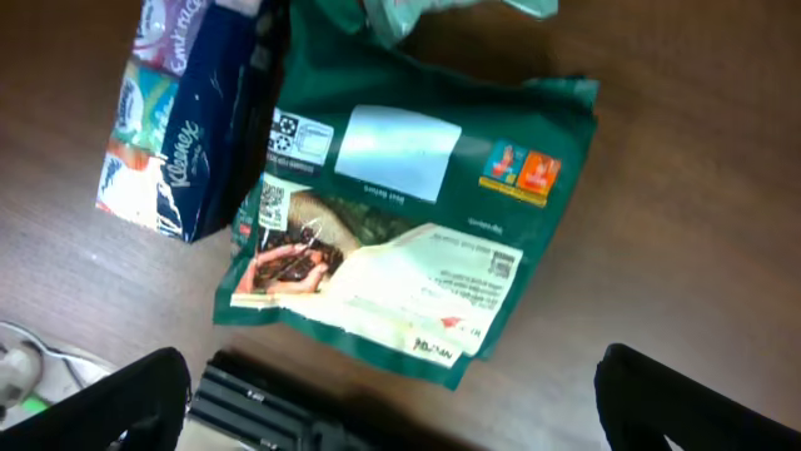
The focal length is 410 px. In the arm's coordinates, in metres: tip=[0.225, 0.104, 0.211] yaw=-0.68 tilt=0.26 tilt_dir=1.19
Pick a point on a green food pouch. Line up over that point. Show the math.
Green food pouch: pixel (404, 207)
Where the gripper would land: (420, 234)
Gap right in the image ≈ -0.009 m
Gap up in the image ≈ 0.016 m
Image right, in the arm's axes = (cos(yaw), sin(yaw)) = (cos(-0.68), sin(-0.68)) = (0.778, -0.629)
Image up, in the arm's axes = (-sin(yaw), cos(yaw)) = (0.629, 0.778)
Move = gap right × image right + gap up × image up = -0.009 × (0.778, -0.629) + 0.016 × (0.629, 0.778) = (0.003, 0.018) m
Goal = tip + move = (0.225, 0.104) + (0.003, 0.018) = (0.228, 0.122) m
Length of the move = √(0.003² + 0.018²) = 0.018 m
Lined up already (within 0.02 m)? 0.018 < 0.02, so yes
